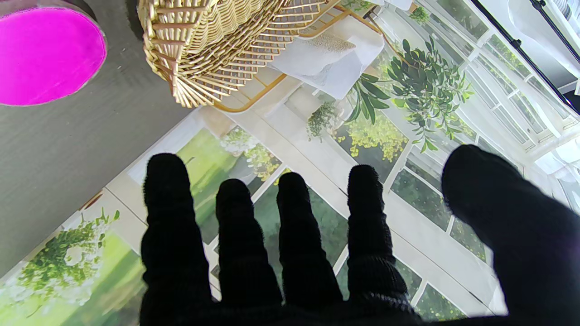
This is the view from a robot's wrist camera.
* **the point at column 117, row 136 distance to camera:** 37.0cm
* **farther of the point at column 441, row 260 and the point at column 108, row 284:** the point at column 441, row 260
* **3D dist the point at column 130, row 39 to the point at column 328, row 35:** 52.3cm
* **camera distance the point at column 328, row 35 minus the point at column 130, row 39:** 40.5cm
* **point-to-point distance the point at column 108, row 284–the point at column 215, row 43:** 45.6cm
